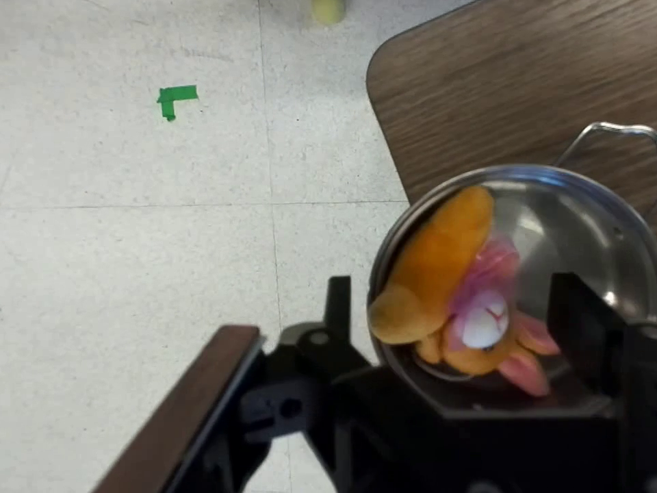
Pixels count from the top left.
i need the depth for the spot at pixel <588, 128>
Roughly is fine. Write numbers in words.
Seven inches
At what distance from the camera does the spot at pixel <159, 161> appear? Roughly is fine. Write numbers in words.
Thirty-nine inches
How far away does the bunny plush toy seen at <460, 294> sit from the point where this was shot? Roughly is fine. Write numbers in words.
Seven inches
